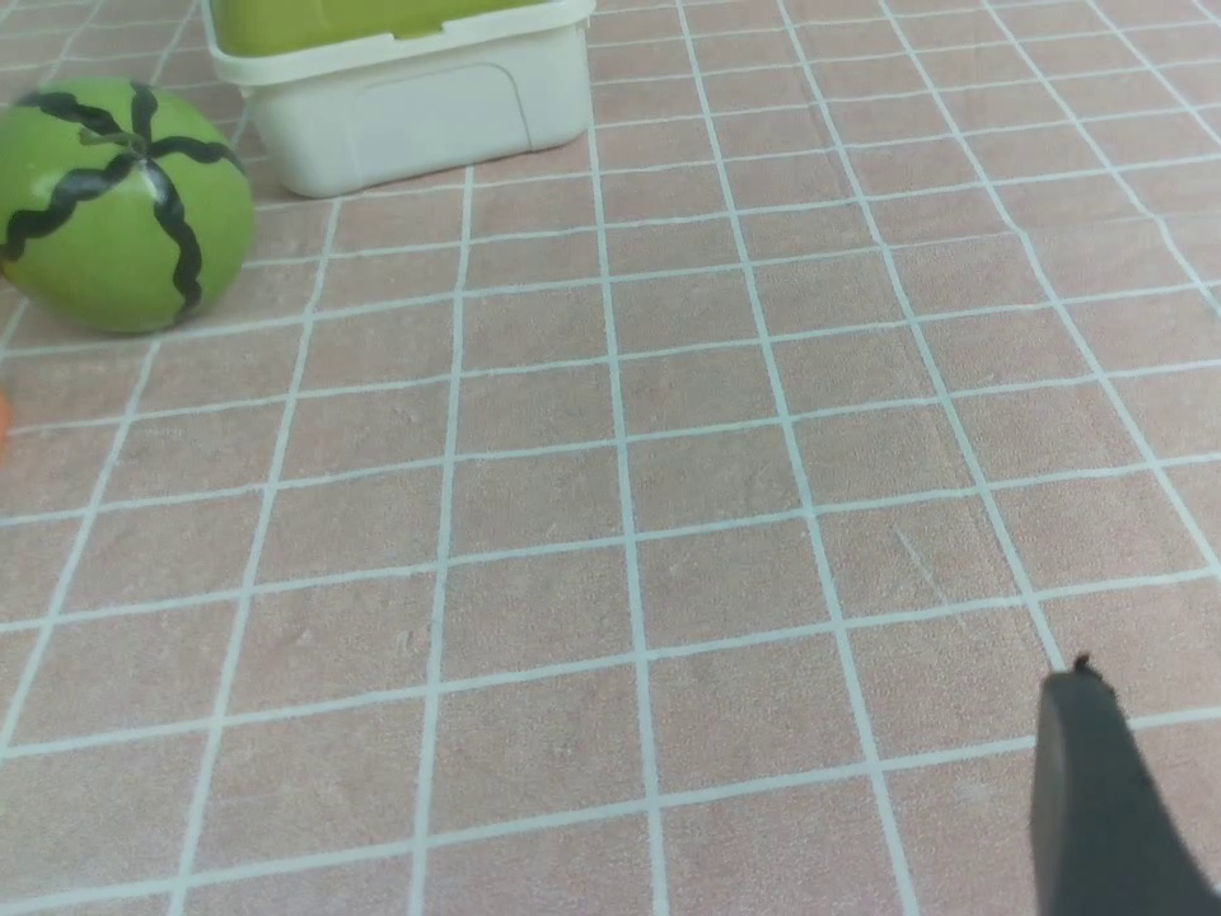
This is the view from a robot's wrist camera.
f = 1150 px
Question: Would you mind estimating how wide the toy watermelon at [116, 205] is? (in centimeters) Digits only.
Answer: 7.4

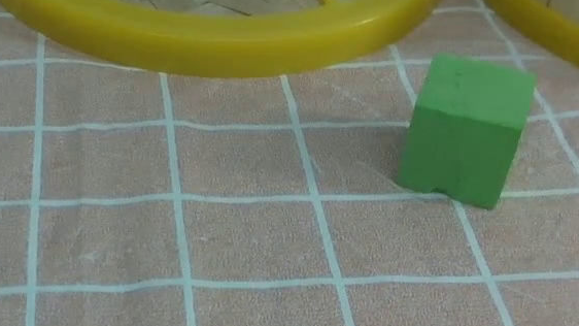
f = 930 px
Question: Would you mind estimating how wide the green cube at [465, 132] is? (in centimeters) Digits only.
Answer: 3.4

